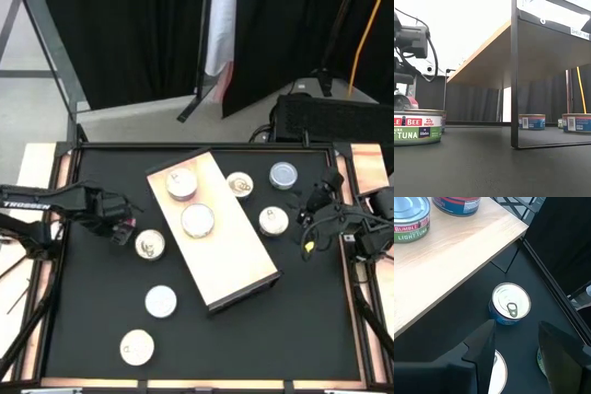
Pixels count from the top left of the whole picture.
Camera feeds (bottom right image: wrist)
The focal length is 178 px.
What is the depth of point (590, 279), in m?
1.28
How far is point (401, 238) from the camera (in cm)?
22.3
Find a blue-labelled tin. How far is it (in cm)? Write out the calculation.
Pixel: (510, 304)
Edge pixels: (500, 323), (518, 286)
Size in pixels = sqrt((518 - 500)**2 + (323 - 286)**2) = 41 px
True size ~ 9.1 cm
Depth = focal length * true size / size in pixels = 178 * 9.1 / 41 = 39.5 cm
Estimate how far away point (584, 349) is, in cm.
6.9
